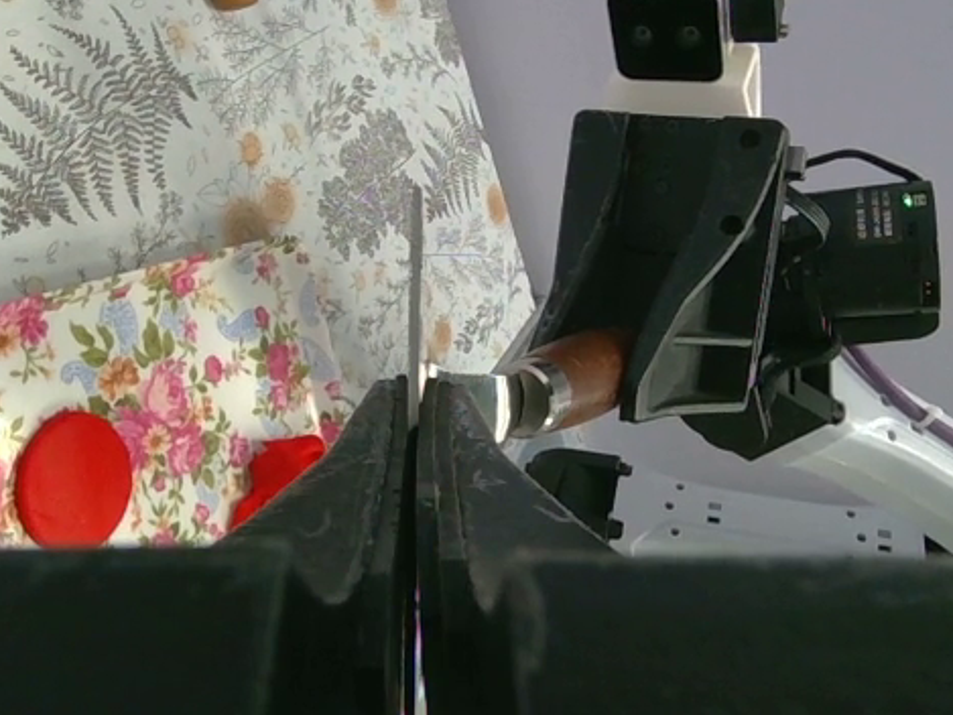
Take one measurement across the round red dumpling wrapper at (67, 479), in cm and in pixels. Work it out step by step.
True span ≈ 5.7 cm
Edge pixels: (15, 479), (133, 479)
Span in pixels = 133 − 15 = 118 px
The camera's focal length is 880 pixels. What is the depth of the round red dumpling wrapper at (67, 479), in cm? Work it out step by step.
Depth = focal length × true span ÷ span in pixels = 880 × 5.7 ÷ 118 = 42.5 cm
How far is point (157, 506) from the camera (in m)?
0.449
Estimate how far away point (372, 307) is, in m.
0.650
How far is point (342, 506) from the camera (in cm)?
8.7
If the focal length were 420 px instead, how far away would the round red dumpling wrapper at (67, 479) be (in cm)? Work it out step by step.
Depth = focal length × true span ÷ span in pixels = 420 × 5.7 ÷ 118 = 20.3 cm
